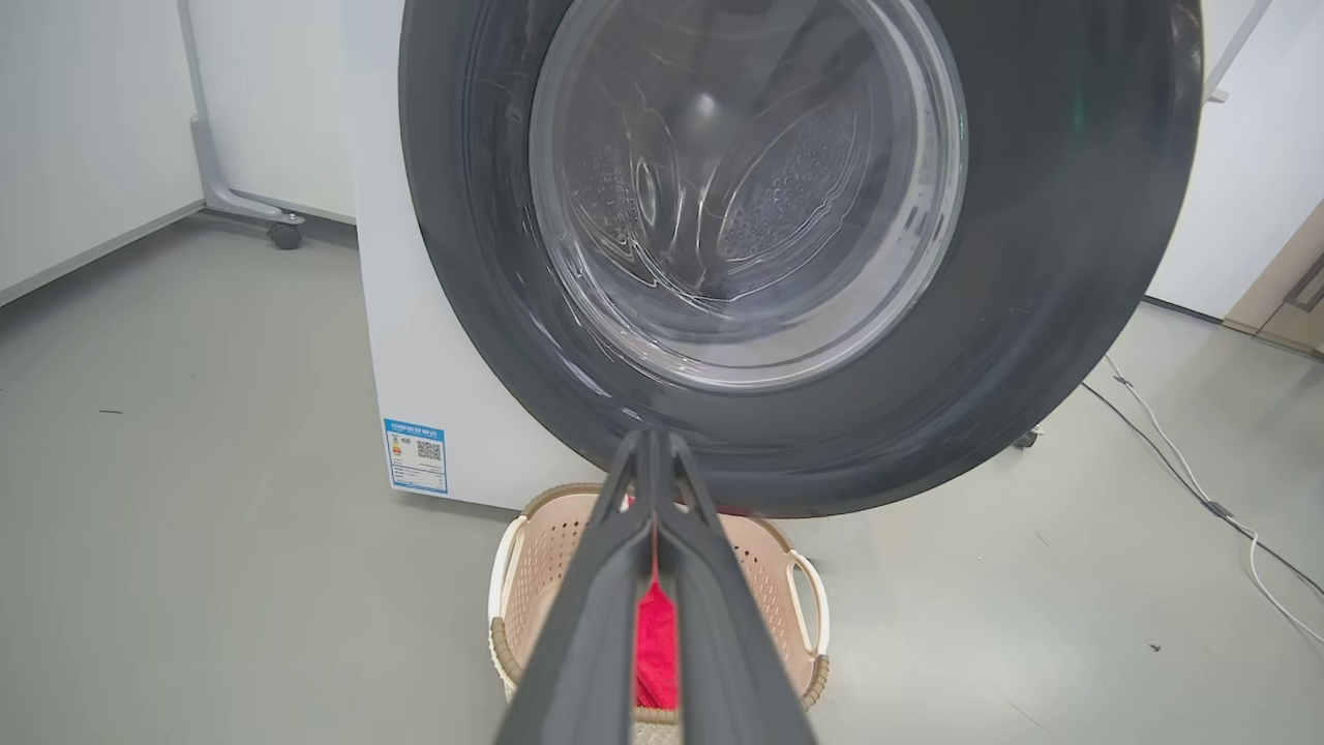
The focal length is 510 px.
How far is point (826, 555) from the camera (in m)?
0.671
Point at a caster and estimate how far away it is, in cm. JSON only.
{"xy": [282, 234], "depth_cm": 95.2}
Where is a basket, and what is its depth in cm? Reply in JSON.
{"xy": [540, 541], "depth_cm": 47.4}
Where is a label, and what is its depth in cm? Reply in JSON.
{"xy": [416, 443], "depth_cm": 54.5}
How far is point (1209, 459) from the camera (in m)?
1.008
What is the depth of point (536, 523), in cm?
46.7
